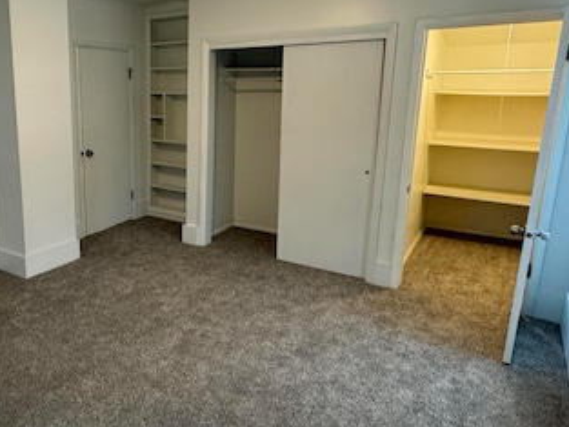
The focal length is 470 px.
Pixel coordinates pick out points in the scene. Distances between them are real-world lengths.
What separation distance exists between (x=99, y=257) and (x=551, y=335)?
3312 millimetres

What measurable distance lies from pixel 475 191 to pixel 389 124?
191 centimetres

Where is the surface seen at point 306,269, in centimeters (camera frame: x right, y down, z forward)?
(12, 46, 417)

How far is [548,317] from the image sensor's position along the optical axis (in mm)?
3645

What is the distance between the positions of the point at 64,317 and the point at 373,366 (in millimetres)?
1919

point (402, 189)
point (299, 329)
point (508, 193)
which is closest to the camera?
point (299, 329)

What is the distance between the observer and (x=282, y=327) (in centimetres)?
315

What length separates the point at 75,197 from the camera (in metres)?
4.20

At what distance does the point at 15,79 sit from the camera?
3079 millimetres

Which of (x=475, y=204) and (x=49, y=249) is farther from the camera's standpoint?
(x=475, y=204)

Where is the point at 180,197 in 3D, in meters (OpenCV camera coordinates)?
(-1.24, -0.20, 5.31)

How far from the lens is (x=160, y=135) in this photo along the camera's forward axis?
5.20 meters

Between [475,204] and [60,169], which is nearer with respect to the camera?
[60,169]

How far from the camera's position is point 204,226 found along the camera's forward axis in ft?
14.8

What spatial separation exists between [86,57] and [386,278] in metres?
3.36

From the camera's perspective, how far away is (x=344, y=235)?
13.3 ft

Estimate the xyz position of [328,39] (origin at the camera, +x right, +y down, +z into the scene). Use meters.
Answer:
(0.29, -1.34, 3.70)

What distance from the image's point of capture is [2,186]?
11.0 feet

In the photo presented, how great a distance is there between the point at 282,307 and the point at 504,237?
2.96 m

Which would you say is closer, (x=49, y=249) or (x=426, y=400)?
(x=426, y=400)

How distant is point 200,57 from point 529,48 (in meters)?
3.01

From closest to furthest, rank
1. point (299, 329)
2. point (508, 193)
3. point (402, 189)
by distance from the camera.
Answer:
point (299, 329) < point (402, 189) < point (508, 193)

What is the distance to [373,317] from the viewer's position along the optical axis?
344cm
